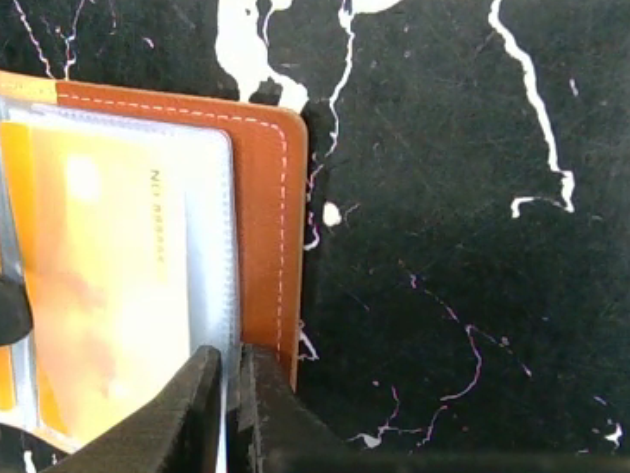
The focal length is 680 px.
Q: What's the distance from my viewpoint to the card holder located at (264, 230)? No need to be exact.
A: 14 centimeters
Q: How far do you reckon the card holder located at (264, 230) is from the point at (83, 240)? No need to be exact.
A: 4 centimeters
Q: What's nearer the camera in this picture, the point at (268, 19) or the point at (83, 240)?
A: the point at (268, 19)
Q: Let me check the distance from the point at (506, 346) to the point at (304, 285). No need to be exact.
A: 4 centimeters
